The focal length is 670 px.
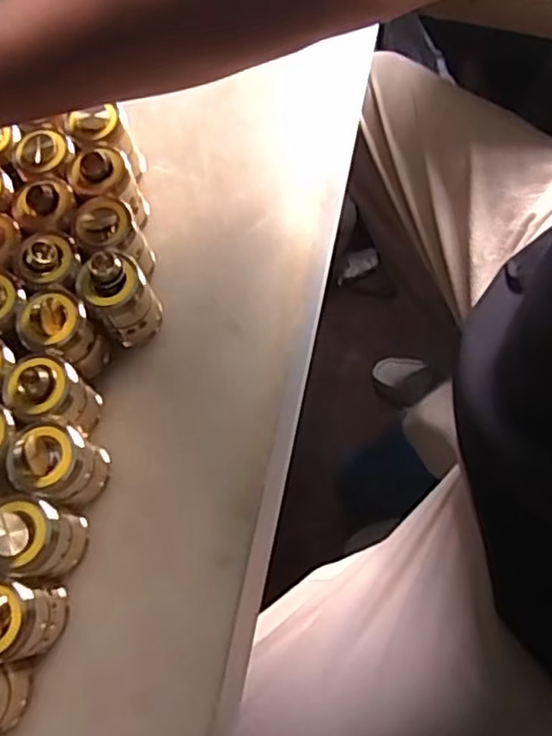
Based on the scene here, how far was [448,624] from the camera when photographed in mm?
528

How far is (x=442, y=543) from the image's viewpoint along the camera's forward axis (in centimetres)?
56.9

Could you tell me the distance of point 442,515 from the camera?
0.59 metres

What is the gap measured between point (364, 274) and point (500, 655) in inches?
31.80

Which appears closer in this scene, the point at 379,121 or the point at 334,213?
the point at 334,213

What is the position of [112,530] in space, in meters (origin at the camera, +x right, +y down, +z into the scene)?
(-0.096, 0.095, 0.404)

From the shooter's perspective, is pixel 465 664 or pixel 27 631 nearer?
pixel 27 631

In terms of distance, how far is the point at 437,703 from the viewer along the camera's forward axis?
0.50m

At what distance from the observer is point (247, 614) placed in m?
0.39

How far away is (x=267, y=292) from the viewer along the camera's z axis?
1.453ft

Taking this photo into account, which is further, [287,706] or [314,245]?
[287,706]

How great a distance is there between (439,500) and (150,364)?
0.31 m

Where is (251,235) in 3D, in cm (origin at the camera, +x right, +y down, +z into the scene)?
(-1.7, -9.2, 45.6)

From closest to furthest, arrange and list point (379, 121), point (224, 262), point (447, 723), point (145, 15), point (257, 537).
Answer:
point (145, 15) < point (257, 537) < point (224, 262) < point (447, 723) < point (379, 121)

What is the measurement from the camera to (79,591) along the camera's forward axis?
0.40 meters

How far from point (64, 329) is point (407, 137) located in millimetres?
419

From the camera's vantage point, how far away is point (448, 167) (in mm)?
629

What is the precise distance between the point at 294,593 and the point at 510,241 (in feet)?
1.20

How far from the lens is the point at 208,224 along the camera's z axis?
18.09 inches

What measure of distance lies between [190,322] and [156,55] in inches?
6.63

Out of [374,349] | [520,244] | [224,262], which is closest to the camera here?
[224,262]

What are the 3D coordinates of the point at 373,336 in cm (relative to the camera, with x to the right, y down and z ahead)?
(17.2, -5.8, 118.6)

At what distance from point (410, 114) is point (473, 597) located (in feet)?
1.45
